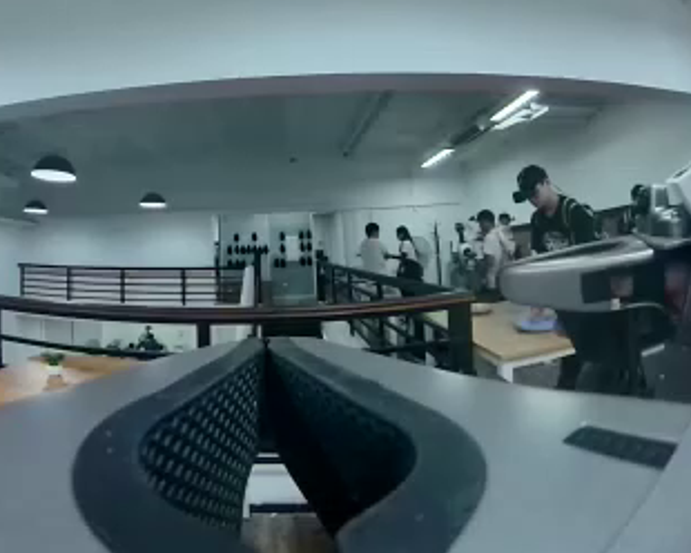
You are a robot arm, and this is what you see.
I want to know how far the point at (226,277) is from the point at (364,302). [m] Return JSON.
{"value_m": 5.979}

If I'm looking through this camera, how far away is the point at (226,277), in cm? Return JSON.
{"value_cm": 708.0}

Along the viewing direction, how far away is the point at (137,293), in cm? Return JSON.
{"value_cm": 641.9}

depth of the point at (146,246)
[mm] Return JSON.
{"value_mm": 6157}

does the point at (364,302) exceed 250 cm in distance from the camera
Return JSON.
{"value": false}

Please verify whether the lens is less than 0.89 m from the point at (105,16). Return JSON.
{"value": false}

